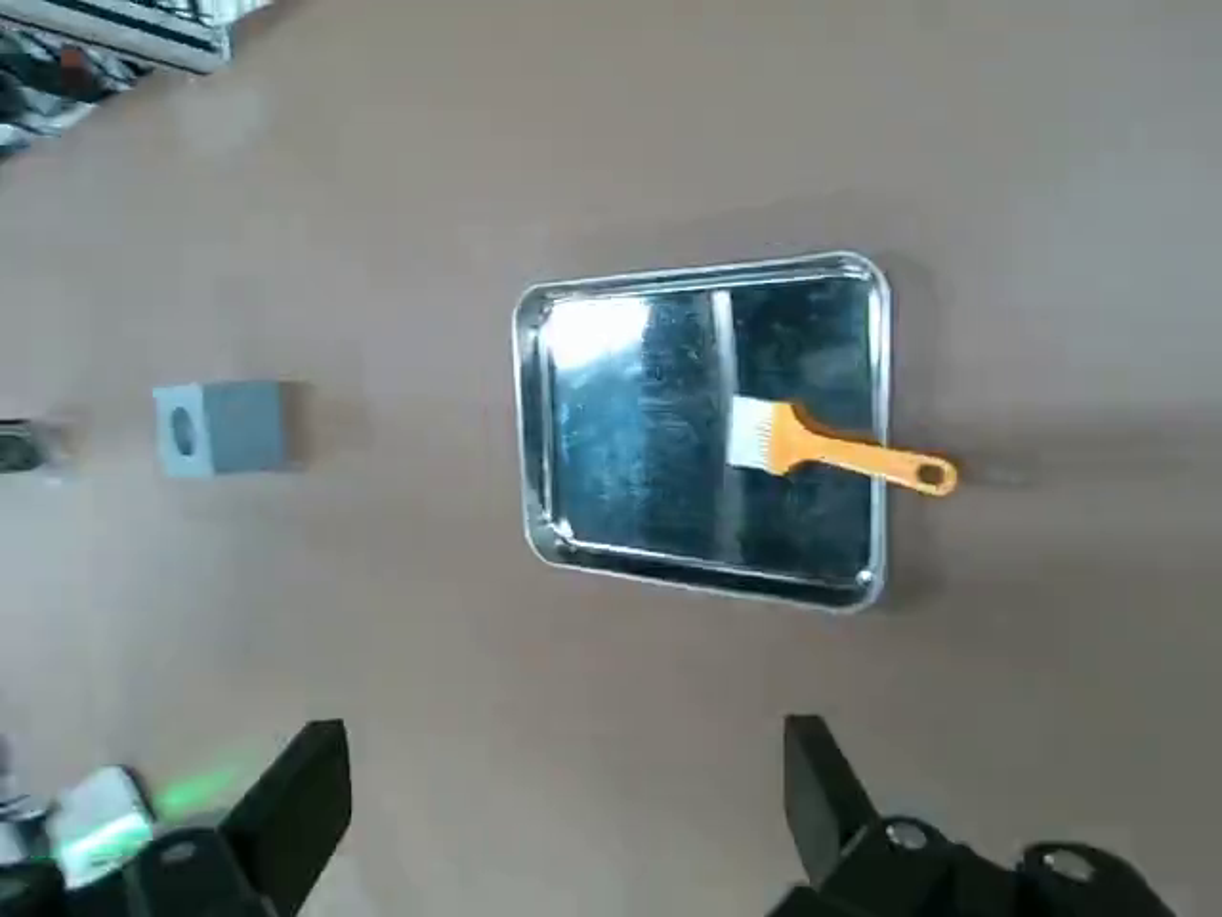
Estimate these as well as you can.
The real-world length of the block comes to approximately thirteen centimetres.
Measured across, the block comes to nine centimetres.
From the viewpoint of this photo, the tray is fifty-one centimetres away.
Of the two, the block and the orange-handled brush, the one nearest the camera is the orange-handled brush.
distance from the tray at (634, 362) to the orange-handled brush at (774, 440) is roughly twelve centimetres
